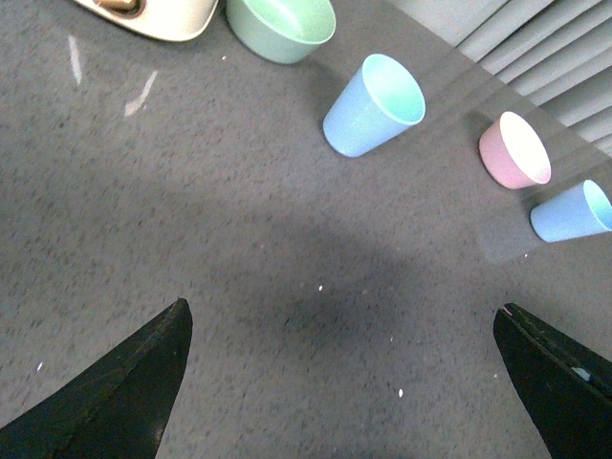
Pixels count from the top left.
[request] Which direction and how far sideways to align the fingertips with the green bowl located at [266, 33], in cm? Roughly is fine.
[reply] 4 cm to the left, roughly.
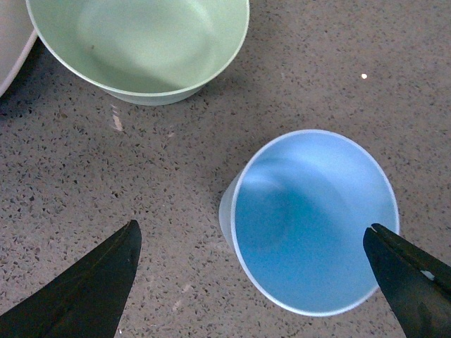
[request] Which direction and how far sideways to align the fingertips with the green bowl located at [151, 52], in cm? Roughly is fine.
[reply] 6 cm to the left, roughly.
